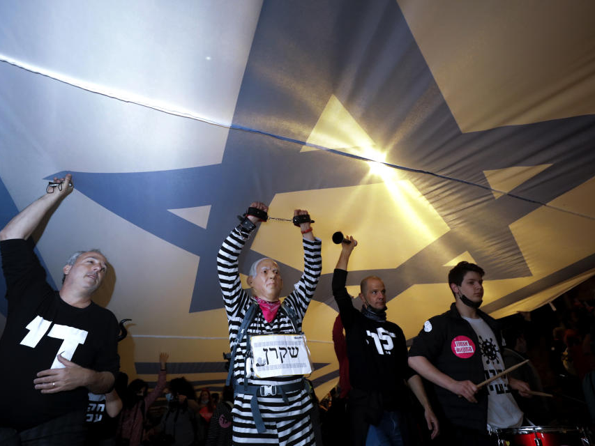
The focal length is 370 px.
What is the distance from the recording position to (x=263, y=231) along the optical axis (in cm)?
325

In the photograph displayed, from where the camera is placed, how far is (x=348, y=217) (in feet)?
10.7

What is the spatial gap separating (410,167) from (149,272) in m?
2.42

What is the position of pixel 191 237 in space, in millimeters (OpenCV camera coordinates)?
(-903, 122, 3157)

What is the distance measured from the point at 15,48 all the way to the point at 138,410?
400 centimetres

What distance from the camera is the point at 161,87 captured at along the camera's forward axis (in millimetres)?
2018

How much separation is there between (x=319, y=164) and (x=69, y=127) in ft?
5.25

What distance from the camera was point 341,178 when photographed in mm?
2847

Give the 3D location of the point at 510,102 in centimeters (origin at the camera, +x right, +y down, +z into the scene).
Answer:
(127, -72, 225)

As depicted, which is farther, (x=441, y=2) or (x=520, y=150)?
(x=520, y=150)

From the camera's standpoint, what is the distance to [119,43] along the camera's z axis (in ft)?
5.91

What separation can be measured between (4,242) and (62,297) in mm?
430

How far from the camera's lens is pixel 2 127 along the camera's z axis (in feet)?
7.17

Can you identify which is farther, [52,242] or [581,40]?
[52,242]

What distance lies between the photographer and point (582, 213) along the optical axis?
3.46 m

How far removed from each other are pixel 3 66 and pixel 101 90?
46 cm

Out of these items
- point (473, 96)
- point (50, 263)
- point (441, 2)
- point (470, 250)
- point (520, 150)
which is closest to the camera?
point (441, 2)

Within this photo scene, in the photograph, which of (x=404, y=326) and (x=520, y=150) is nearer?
(x=520, y=150)

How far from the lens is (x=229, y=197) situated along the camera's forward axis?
287cm

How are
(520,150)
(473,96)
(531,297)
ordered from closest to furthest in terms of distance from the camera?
(473,96), (520,150), (531,297)

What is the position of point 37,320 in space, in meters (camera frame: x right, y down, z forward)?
(-1.35, 0.50, 1.90)

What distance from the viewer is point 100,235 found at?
2983mm

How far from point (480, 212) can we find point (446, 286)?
148cm
